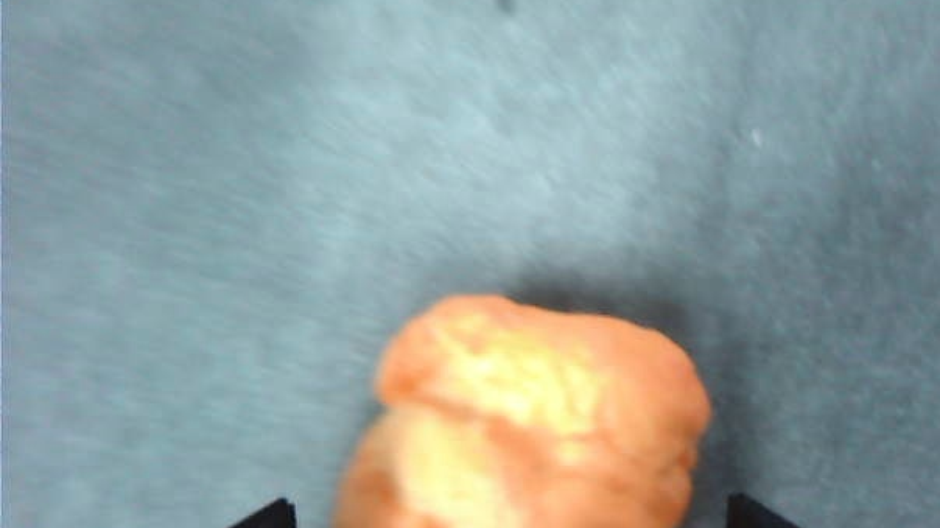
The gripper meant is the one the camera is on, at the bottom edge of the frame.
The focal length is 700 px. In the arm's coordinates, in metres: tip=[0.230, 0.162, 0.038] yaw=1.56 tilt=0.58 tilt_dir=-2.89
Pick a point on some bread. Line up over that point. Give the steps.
Bread: pixel (514, 527)
Spot straight below the gripper: (516, 519)
Offset right in the image ≈ 0.003 m
Offset up in the image ≈ 0.000 m
Image right, in the arm's axes = (cos(yaw), sin(yaw)) = (cos(1.56), sin(1.56)) = (0.011, 1.000)
Image up, in the arm's axes = (-sin(yaw), cos(yaw)) = (-1.000, 0.011)
Move = offset right × image right + offset up × image up = 0.003 × (0.011, 1.000) + 0.000 × (-1.000, 0.011) = (0.000, 0.003) m
New position = tip + move = (0.230, 0.162) + (0.000, 0.003) = (0.230, 0.165) m
Length of the move = √(0.000² + 0.003²) = 0.003 m
Lined up before the move (within 0.02 m)? 0.003 < 0.02, so yes
